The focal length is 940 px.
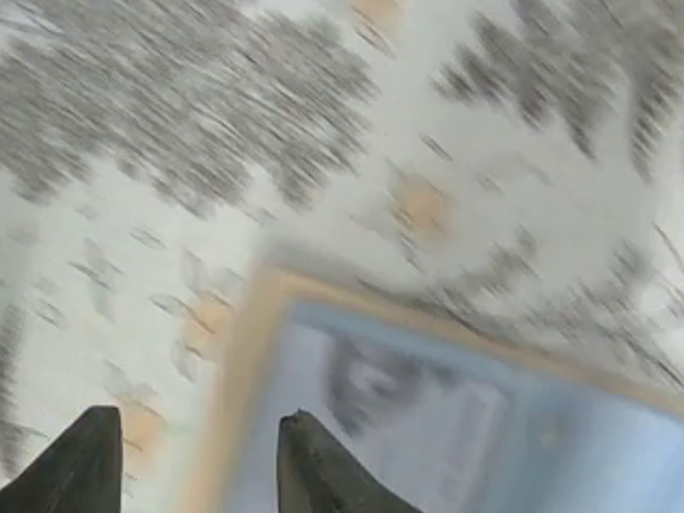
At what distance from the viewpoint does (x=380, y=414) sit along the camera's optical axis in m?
0.234

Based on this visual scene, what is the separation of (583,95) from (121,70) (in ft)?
0.398

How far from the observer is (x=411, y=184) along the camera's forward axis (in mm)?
240

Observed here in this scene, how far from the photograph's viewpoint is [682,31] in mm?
233

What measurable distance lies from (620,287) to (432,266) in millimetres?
43

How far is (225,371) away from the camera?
9.56 inches

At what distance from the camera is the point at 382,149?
0.243m

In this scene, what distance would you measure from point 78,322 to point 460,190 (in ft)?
0.354

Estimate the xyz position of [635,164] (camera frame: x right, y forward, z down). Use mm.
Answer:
(67, 231, -21)

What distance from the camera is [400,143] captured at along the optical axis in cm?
24.2

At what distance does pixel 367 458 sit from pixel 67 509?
0.145m

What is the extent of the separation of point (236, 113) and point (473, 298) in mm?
79

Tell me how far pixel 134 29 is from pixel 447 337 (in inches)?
4.76

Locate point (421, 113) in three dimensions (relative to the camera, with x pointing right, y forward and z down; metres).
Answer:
(0.019, 0.242, -0.035)

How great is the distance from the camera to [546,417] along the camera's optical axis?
0.227m

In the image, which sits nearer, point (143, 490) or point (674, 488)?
point (674, 488)

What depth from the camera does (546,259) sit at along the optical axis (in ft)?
0.760

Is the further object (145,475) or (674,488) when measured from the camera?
(145,475)

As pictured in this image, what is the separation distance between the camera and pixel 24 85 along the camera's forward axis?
0.868 ft

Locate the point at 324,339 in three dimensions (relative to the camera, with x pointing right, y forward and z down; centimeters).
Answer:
(-0.5, 23.9, 2.1)
